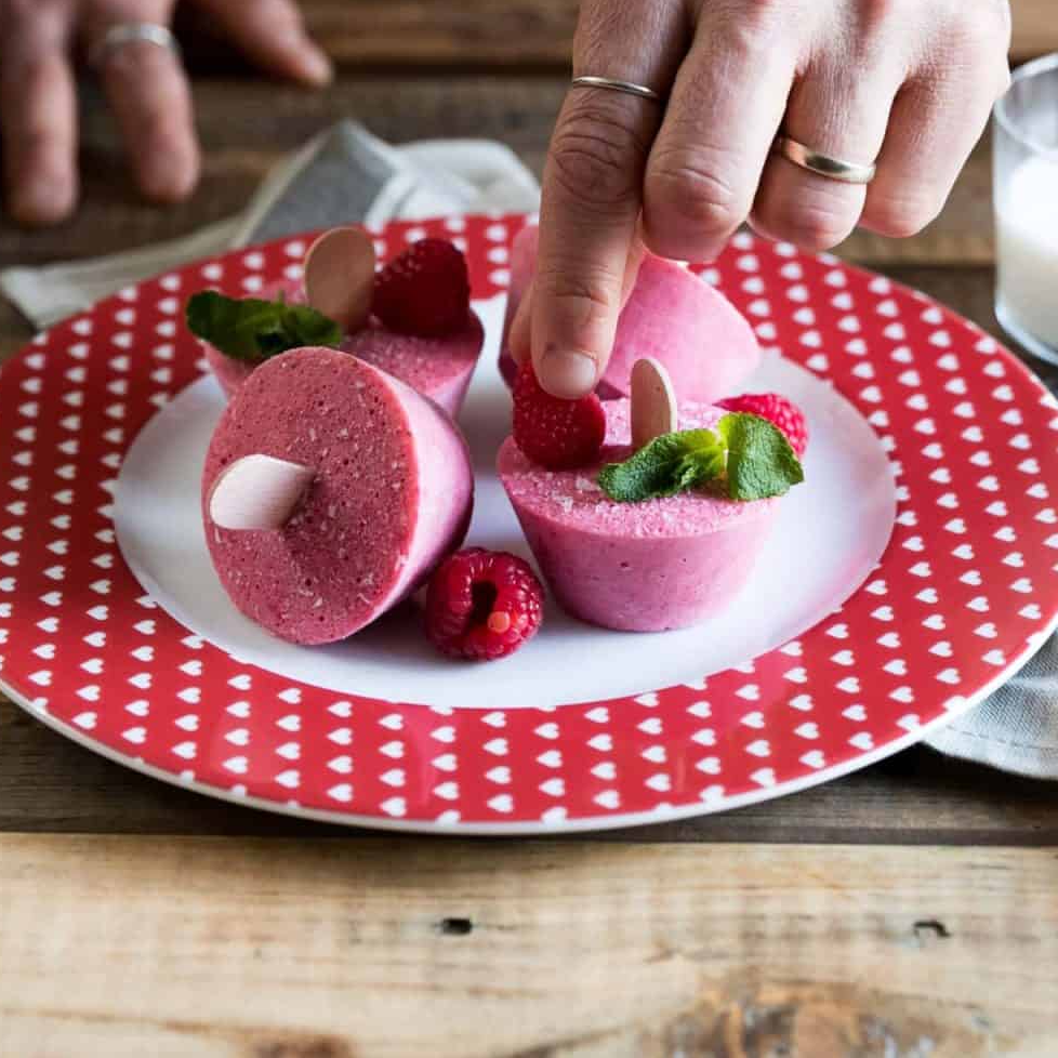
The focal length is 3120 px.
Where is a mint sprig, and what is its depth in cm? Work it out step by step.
Location: (709, 463)
Opposite edges: (599, 476), (796, 453)
Span in the image = √((796 − 599)² + (476 − 453)²) = 198 px
Physical span ≈ 4.2 cm
Distance from the camera = focal length × physical span / span in the image = 3120 × 4.2 / 198 = 66.2 cm
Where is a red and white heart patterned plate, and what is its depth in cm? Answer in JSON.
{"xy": [571, 704], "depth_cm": 64.1}
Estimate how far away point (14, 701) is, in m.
0.648
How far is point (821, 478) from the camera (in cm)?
71.8
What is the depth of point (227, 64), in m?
0.959
